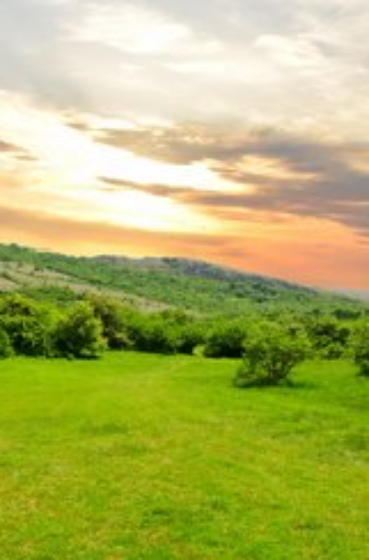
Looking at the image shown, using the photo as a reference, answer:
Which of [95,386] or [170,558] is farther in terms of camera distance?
[95,386]

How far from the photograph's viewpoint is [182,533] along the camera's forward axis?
745 inches

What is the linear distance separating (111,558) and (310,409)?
24.2 m

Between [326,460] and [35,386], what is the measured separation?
33.3m

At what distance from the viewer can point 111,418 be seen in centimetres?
3658

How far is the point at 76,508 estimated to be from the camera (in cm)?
2094

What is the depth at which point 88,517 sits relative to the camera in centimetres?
2013

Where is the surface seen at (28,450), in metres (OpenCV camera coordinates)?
(-6.86, 7.46, 28.44)

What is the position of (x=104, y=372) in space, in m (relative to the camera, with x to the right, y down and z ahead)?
(-9.53, 10.81, 76.21)

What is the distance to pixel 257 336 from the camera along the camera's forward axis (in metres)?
55.9

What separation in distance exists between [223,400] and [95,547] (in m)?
28.6

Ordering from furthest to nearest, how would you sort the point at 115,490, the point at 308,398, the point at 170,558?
the point at 308,398, the point at 115,490, the point at 170,558

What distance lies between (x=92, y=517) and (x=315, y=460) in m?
11.6

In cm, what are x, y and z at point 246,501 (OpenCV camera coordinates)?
(190, 716, 2199)

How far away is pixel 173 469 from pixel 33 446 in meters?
7.24

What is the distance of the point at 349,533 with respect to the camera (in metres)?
19.3

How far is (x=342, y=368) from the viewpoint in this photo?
5899 cm

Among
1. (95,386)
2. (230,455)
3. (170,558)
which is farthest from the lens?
(95,386)

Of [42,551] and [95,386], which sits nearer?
[42,551]

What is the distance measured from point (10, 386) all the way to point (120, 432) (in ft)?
81.6

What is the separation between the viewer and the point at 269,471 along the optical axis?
26.0 m

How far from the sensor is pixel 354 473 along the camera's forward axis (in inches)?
1023

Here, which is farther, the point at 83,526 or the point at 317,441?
the point at 317,441
